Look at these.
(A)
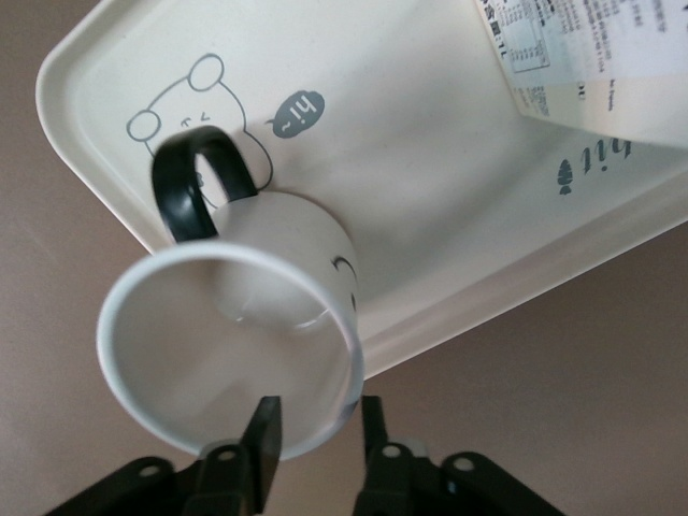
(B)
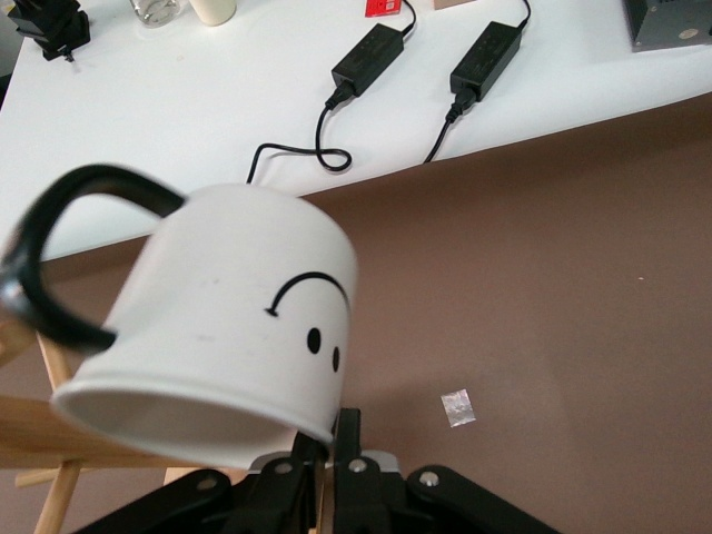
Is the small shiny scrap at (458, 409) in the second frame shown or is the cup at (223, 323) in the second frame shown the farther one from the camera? the small shiny scrap
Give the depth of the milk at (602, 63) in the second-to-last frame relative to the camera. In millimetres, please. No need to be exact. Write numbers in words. one hundred seventeen millimetres
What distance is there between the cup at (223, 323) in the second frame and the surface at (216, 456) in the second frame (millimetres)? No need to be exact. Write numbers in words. eighty-one millimetres
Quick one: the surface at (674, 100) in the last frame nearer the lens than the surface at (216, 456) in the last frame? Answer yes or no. no
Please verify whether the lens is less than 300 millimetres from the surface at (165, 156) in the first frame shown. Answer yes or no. yes
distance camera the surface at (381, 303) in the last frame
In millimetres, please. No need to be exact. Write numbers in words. four hundred sixty-three millimetres
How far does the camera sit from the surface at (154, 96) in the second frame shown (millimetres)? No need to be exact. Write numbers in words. seven hundred two millimetres
